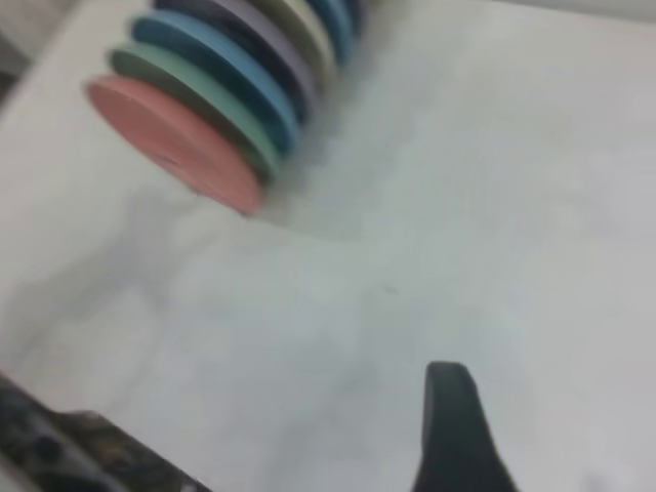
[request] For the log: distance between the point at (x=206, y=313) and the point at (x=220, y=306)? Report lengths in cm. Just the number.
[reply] 1.8
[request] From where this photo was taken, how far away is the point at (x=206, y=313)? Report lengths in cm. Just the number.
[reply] 66.7
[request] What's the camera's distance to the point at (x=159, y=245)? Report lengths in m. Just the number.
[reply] 0.732
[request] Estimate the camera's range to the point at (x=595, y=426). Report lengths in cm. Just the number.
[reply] 49.1
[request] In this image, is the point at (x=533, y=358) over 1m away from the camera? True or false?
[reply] False
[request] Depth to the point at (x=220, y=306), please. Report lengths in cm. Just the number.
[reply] 66.4
